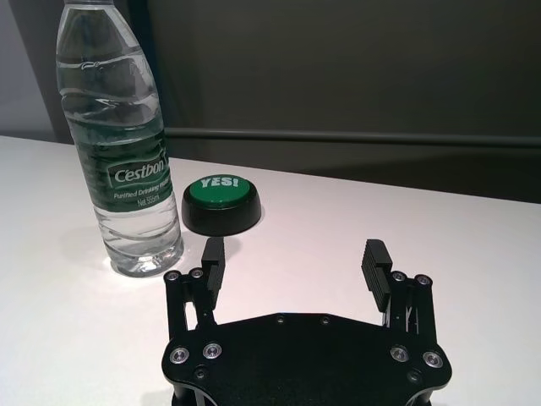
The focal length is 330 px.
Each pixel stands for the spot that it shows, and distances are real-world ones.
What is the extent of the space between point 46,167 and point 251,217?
1.115ft

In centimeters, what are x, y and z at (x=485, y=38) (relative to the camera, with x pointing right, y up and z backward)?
(44.9, 35.4, -69.4)

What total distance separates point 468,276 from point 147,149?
27.0cm

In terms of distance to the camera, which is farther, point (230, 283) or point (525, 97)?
point (525, 97)

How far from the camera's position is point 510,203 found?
0.369 m

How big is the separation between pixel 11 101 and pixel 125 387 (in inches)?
23.05

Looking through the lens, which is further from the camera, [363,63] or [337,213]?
[363,63]

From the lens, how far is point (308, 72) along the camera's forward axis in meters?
0.794

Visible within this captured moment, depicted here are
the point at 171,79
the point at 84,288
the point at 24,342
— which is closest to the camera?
the point at 24,342

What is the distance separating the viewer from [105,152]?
0.704 ft

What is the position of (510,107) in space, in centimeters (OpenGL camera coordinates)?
(54.6, 22.6, -75.5)

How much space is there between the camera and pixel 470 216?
34.9 cm

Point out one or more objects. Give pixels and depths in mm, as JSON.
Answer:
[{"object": "low round green button", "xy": [221, 203], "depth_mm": 315}]

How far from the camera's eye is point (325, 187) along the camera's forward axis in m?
0.407

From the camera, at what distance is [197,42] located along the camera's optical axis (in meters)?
0.804

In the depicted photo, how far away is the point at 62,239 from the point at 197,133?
48.4cm

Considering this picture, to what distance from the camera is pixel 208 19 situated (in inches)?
30.35

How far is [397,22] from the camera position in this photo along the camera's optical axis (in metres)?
0.708
